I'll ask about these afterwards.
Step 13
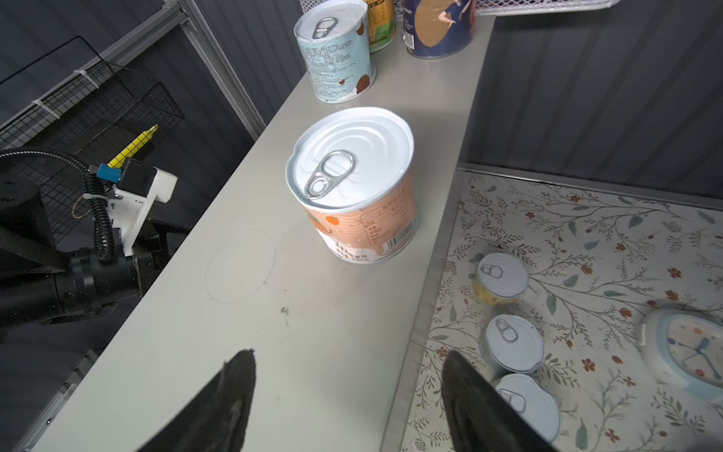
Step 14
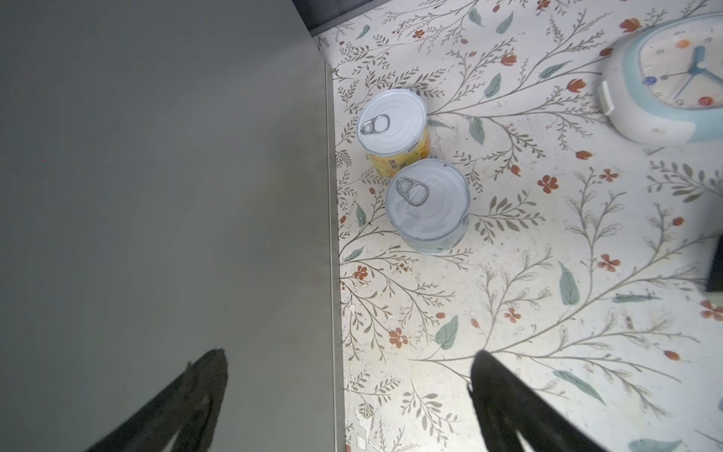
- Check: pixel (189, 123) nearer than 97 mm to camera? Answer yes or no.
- No
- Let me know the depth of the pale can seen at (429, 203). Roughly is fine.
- ~229 mm
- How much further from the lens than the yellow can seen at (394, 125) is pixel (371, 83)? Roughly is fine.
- ~103 mm
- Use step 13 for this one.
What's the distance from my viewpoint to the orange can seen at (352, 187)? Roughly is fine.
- ~133 mm
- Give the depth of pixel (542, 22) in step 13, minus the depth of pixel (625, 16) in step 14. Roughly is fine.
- 123 mm
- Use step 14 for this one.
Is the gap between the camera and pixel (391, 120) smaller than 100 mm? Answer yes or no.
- No
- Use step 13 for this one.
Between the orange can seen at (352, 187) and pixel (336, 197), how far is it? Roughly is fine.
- ~10 mm
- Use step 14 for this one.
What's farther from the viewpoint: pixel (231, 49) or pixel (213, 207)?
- Pixel (231, 49)
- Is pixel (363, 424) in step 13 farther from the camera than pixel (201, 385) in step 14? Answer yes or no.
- Yes
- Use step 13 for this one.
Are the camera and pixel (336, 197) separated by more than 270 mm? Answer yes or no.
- No
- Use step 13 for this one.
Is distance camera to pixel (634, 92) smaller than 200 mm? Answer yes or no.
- No
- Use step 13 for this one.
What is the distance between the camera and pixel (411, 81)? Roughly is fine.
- ~266 mm
